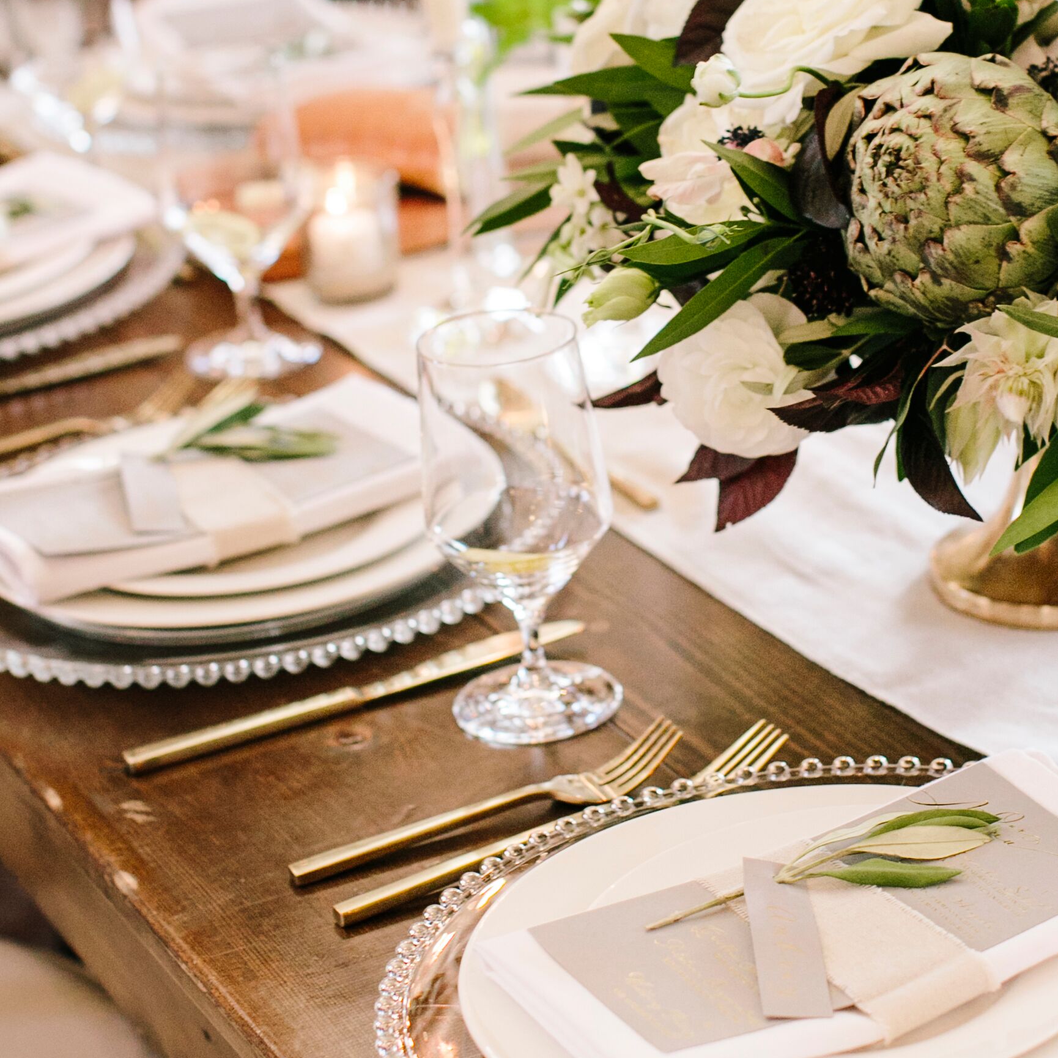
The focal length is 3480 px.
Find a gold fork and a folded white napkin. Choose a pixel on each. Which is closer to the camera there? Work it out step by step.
Gold fork: at (470, 861), depth ~ 139.2 cm
Folded white napkin: at (852, 936), depth ~ 125.1 cm
Compare the depths: 125.1 < 139.2
Closer to the camera: folded white napkin
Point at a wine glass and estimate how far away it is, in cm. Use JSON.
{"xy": [514, 499], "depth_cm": 148.1}
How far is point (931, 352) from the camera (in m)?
1.428
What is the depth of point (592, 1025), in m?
1.213
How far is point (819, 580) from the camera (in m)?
1.655
